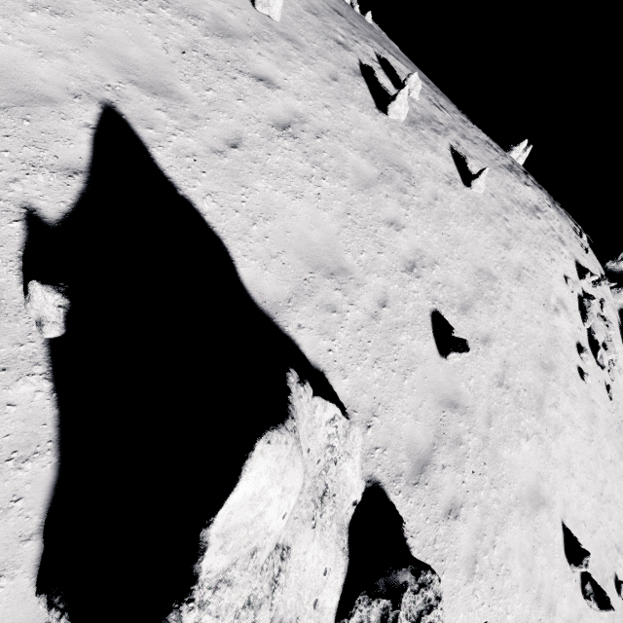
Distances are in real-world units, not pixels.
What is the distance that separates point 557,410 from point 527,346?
238 cm

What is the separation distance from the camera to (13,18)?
13.8 feet

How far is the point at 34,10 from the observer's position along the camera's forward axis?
4398 mm

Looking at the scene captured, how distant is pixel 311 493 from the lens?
149 inches

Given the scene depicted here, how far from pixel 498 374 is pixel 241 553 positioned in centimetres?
841

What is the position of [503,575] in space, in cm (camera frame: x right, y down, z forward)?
(395, 543, 640)

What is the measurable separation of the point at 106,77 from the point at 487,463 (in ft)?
33.4

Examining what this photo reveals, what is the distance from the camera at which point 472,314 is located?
833 centimetres

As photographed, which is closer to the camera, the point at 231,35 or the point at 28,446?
the point at 28,446

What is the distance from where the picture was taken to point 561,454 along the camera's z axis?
940 cm

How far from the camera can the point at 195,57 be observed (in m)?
5.71

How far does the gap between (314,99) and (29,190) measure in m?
6.05

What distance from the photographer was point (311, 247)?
5824mm

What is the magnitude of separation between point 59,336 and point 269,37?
25.2ft

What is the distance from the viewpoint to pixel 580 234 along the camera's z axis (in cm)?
1883

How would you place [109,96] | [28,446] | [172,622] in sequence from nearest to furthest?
[172,622] → [28,446] → [109,96]

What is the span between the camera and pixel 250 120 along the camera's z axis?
5949 mm

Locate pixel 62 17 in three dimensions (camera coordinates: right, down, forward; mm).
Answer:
(-3665, -4339, 4590)

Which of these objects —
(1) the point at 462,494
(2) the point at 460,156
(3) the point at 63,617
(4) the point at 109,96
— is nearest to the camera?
(3) the point at 63,617

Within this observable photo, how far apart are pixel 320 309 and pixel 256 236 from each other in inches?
65.9

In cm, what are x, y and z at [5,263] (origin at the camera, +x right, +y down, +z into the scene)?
(-333, -52, 338)

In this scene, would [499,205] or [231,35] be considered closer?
[231,35]
